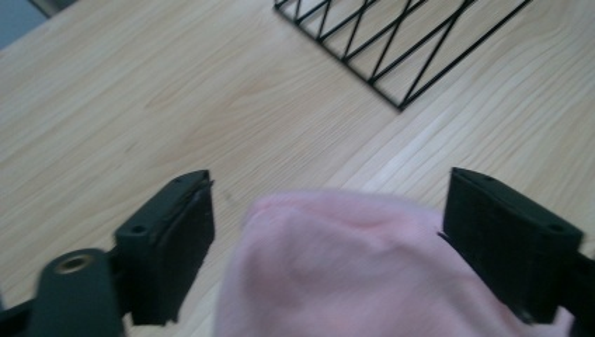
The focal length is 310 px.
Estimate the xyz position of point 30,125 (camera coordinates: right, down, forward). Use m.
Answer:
(-0.242, -0.039, 0.273)

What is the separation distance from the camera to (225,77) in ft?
0.870

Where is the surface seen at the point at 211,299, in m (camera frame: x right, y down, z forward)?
(-0.057, 0.086, 0.198)

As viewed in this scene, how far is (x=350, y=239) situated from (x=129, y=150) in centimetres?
19.0

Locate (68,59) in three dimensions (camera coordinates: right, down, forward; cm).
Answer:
(-22.7, -10.7, 29.8)

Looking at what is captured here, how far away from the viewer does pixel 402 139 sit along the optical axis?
0.733ft

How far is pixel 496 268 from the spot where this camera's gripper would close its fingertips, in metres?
0.058

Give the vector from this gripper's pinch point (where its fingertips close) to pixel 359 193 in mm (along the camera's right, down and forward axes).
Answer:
(34, 10, 99)

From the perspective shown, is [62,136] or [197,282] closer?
[197,282]

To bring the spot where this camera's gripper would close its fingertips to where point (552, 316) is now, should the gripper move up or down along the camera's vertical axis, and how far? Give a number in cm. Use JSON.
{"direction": "down", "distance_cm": 2.6}

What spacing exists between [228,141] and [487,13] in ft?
0.796

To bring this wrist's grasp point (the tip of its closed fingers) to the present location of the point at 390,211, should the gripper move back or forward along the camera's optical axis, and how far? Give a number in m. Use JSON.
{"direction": "forward", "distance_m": 0.083}

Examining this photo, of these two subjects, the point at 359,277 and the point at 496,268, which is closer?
the point at 496,268

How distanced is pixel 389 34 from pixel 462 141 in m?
0.112

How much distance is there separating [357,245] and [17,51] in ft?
1.267

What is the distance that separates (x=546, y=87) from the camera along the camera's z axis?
224 millimetres

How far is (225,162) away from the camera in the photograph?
235 millimetres

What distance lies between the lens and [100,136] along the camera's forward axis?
25.8cm

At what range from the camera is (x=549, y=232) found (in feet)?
0.206

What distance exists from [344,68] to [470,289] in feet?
0.601

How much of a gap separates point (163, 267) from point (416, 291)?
162mm

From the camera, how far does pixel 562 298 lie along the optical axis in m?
0.066

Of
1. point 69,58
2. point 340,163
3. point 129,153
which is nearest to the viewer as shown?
point 340,163

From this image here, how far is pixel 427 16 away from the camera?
0.262 metres

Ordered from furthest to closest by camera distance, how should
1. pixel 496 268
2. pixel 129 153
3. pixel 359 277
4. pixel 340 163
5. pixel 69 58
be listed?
pixel 69 58 > pixel 129 153 > pixel 340 163 > pixel 359 277 > pixel 496 268

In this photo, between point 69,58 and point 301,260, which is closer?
point 301,260

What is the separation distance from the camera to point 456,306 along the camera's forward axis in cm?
17.6
